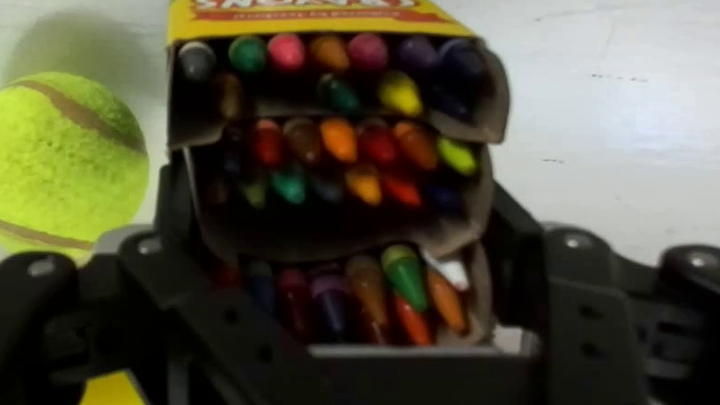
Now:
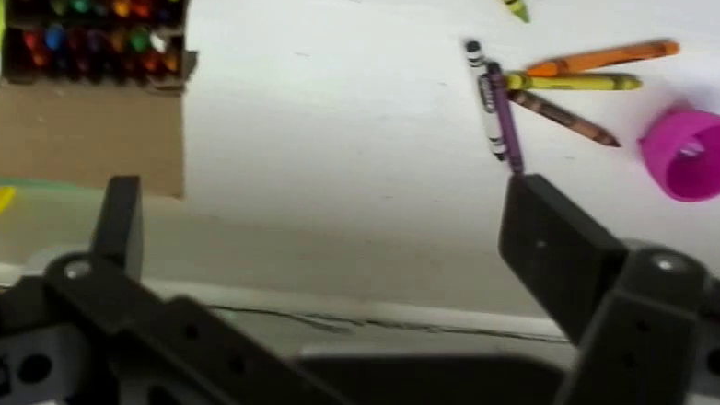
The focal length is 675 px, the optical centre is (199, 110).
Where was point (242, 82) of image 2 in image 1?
hidden
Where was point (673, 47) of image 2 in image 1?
out of view
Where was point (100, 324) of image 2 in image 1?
on the gripper
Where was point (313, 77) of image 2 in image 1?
[566, 188]
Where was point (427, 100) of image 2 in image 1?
out of view
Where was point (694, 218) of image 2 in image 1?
out of view
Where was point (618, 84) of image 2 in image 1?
out of view
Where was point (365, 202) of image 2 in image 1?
hidden
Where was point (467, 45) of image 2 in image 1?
out of view
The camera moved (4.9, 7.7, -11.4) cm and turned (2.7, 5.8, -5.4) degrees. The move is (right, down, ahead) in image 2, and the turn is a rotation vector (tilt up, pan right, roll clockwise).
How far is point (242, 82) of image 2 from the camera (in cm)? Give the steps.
Match in image 1: hidden, so can't triangulate
Depth ≈ 39.7 cm
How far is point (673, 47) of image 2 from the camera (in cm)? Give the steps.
Match in image 1: out of view, so can't triangulate
Depth ≈ 40.2 cm
